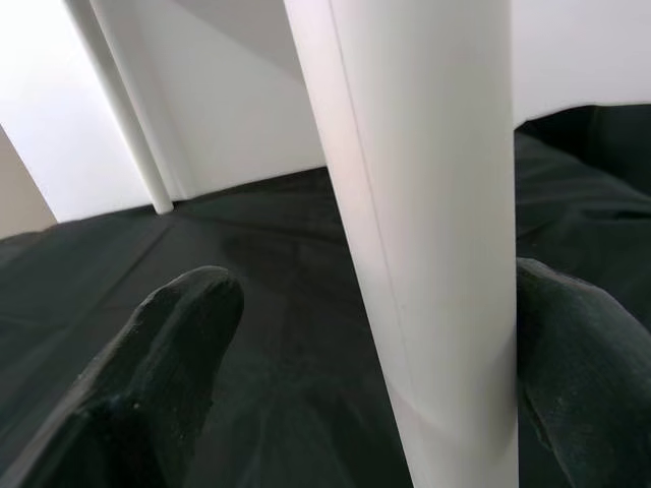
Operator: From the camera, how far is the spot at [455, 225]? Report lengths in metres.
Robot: 0.064
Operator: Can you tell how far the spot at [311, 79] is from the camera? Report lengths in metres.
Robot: 0.066
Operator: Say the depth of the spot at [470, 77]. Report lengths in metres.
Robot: 0.057
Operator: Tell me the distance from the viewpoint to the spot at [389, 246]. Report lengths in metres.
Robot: 0.069
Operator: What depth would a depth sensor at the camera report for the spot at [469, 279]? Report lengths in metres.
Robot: 0.068
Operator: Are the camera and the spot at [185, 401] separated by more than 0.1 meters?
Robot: no
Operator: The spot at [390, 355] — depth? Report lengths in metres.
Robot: 0.082
